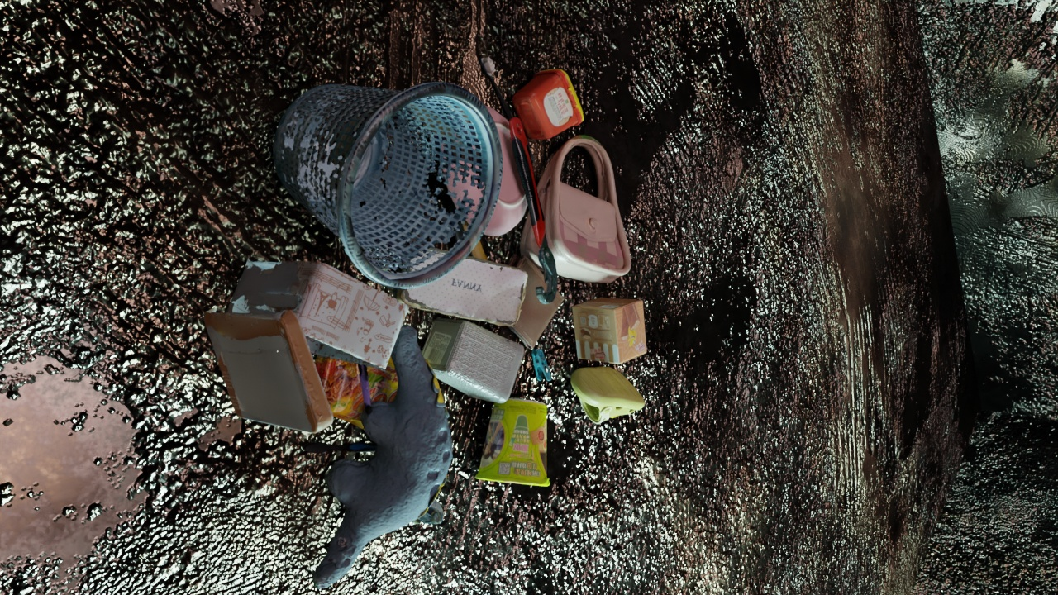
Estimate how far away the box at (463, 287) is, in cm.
103.1
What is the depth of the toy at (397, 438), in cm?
96.0
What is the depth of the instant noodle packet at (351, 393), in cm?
96.9
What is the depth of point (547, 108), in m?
1.119
